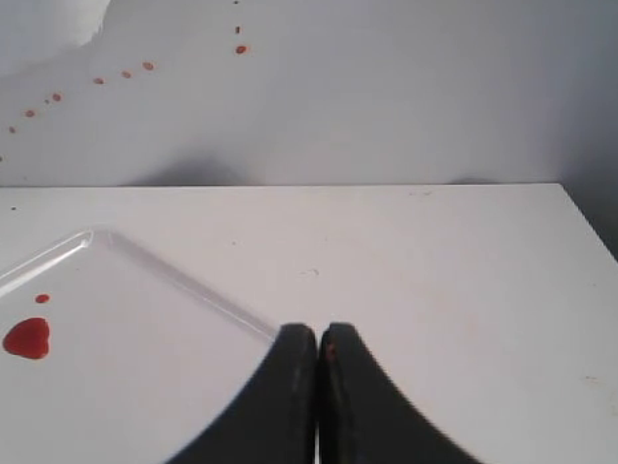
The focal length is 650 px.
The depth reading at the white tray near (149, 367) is 48.7cm.
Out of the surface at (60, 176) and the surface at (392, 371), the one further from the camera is the surface at (60, 176).
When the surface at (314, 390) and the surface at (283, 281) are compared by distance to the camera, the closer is the surface at (314, 390).
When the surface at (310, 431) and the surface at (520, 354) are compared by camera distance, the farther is the surface at (520, 354).
